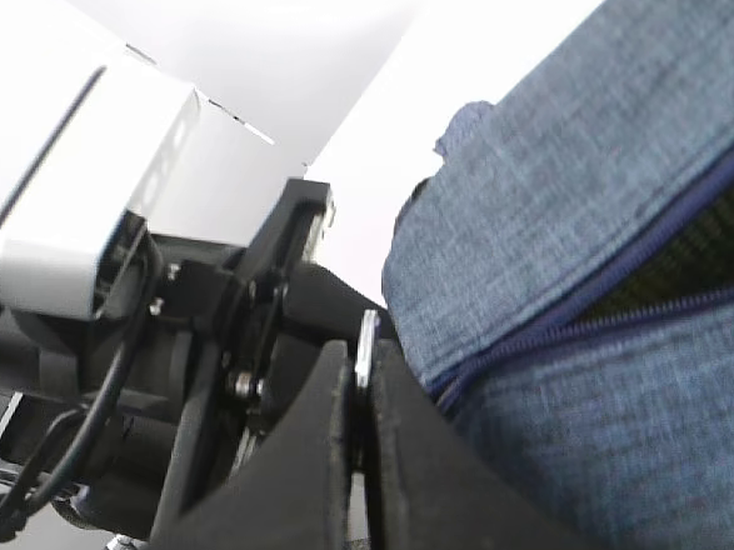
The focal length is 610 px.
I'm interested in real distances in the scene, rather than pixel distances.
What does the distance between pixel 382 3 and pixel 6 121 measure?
503 millimetres

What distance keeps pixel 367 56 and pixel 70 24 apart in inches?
15.52

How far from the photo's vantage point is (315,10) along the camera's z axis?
818mm

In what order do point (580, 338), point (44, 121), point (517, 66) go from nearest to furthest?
point (580, 338), point (517, 66), point (44, 121)

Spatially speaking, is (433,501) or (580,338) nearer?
(433,501)

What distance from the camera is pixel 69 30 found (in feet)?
2.597

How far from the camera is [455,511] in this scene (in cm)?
6.8

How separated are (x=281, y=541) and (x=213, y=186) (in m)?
0.903

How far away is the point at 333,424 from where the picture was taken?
8.8 cm

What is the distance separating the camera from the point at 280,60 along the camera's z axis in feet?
2.893

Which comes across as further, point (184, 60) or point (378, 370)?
point (184, 60)

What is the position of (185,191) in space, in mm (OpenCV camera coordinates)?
(-266, -122, 896)

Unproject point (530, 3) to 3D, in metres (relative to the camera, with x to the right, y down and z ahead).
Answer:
(0.147, -0.244, 0.548)

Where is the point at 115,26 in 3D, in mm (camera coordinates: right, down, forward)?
(-340, -336, 823)

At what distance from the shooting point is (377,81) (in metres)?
0.724

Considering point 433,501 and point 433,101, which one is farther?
point 433,101

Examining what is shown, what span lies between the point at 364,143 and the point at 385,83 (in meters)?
0.086

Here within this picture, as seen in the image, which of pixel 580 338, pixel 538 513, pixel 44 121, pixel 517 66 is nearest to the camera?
pixel 538 513

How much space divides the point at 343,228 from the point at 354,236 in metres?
0.031

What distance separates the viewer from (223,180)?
3.056ft

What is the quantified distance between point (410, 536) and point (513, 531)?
11mm

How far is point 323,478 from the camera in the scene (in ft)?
0.247

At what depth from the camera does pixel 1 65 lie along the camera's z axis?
2.473ft
